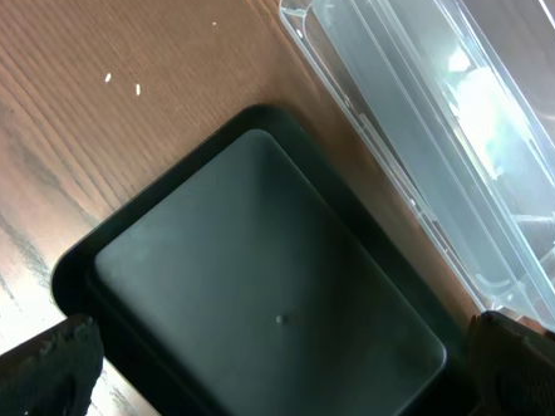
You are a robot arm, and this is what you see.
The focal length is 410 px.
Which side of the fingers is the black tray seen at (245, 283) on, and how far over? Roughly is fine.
left: 3 cm

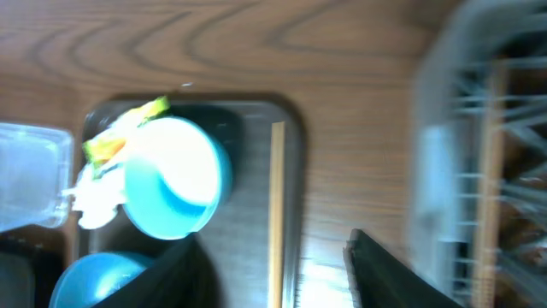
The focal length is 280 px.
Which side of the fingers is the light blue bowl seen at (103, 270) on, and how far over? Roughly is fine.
left: 21 cm

